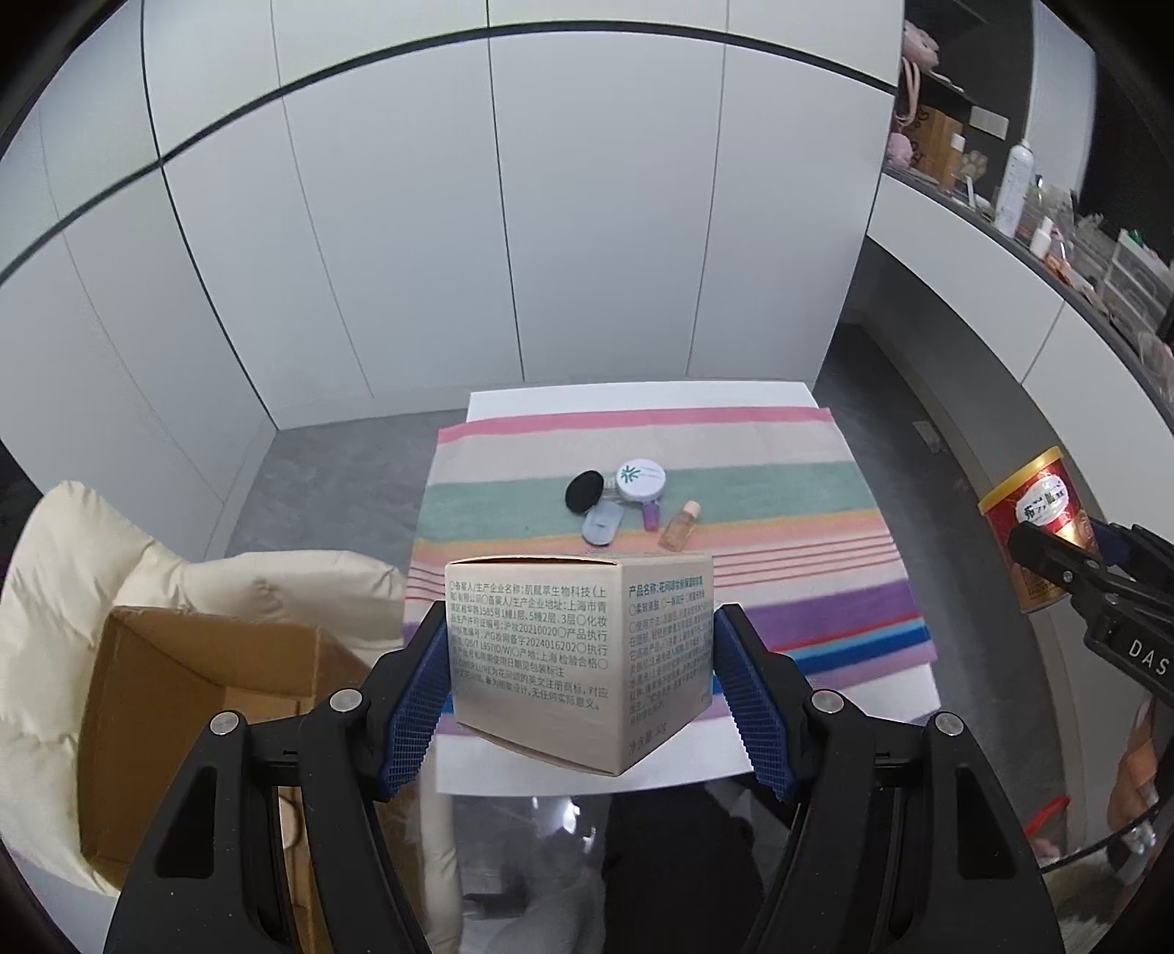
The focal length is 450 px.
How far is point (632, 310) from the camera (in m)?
1.080
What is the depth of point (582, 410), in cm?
63.5
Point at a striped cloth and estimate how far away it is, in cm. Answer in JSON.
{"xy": [771, 587], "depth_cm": 46.3}
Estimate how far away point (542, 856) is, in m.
0.630
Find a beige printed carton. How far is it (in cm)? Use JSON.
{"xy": [580, 661], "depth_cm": 8.1}
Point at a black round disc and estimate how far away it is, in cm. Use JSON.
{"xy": [585, 491], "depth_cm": 52.0}
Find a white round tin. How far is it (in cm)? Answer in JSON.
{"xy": [640, 481], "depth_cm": 51.3}
